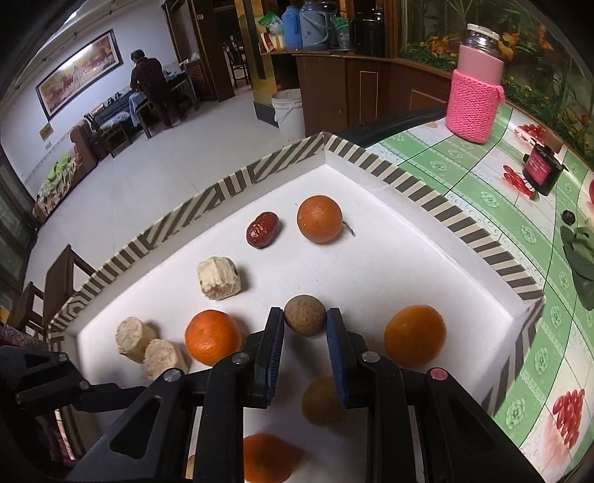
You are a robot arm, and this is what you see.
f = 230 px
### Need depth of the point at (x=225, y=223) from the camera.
about 0.18 metres

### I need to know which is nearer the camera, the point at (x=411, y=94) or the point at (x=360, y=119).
the point at (x=411, y=94)

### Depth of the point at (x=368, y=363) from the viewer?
about 0.07 metres

